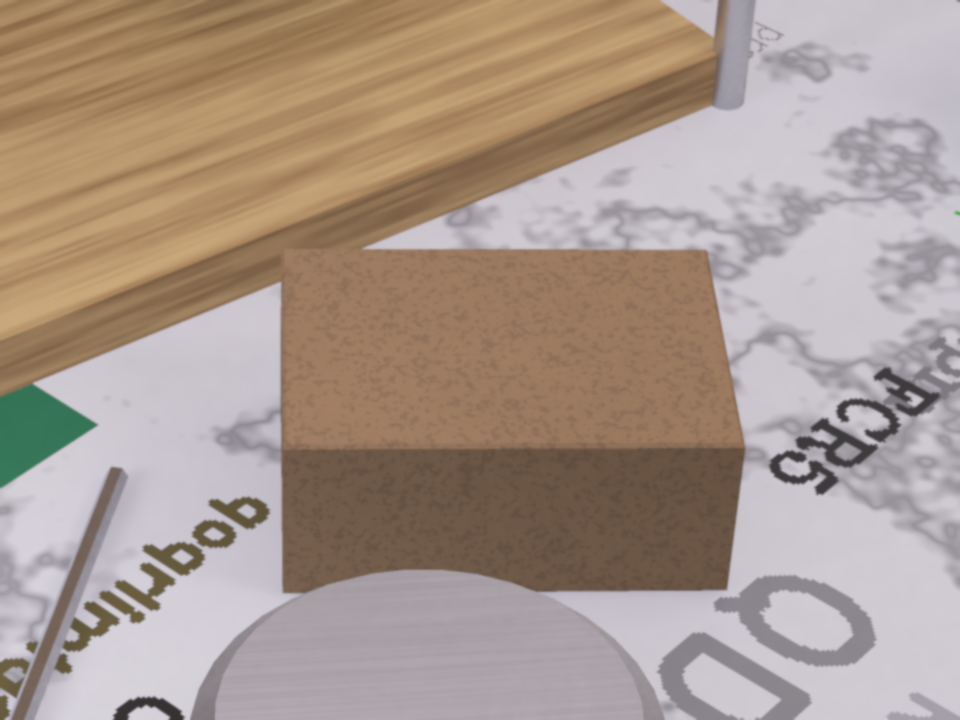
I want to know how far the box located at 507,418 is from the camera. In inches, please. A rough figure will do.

25 inches

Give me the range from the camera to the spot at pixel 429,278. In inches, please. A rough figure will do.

26 inches

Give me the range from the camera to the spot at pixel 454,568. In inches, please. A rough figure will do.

25 inches

